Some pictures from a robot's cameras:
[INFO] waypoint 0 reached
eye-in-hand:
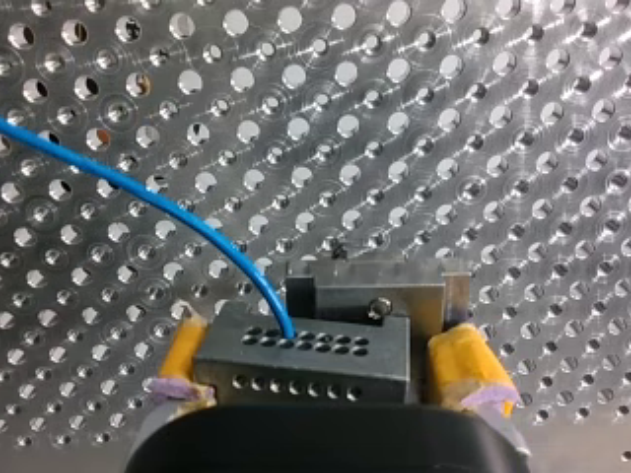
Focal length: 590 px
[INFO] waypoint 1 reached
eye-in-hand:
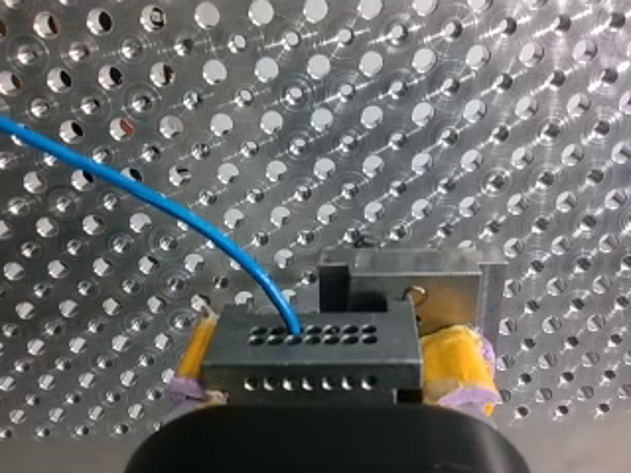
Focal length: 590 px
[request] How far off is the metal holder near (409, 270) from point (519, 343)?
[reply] 187 millimeters
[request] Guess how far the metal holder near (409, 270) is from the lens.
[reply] 118 millimeters
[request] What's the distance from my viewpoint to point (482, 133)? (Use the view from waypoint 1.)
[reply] 241 millimeters
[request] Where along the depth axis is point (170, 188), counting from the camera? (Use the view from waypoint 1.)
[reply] 251 millimeters
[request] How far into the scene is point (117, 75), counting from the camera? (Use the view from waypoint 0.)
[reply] 231 millimeters
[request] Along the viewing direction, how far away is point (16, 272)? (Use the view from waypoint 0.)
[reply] 265 millimeters
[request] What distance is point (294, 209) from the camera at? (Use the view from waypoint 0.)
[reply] 254 millimeters
